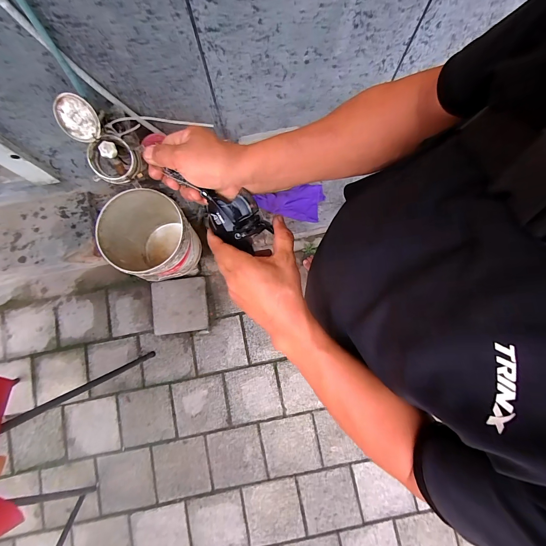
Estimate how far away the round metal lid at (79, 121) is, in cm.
75.2
